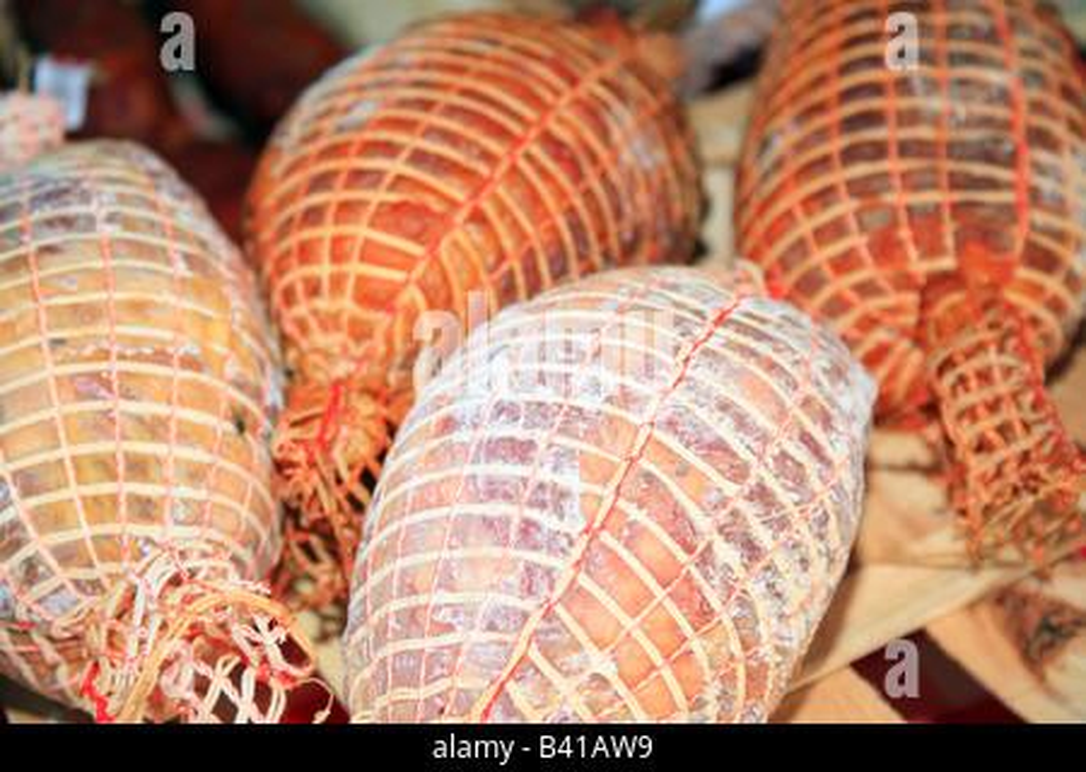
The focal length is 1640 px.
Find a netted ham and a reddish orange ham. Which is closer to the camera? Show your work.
Netted ham: pixel (445, 223), depth ≈ 60.3 cm
Reddish orange ham: pixel (614, 510), depth ≈ 50.2 cm
Depths: 50.2 < 60.3
Answer: reddish orange ham
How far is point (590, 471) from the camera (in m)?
0.51
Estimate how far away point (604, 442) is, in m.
0.51
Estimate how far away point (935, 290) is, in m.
0.61
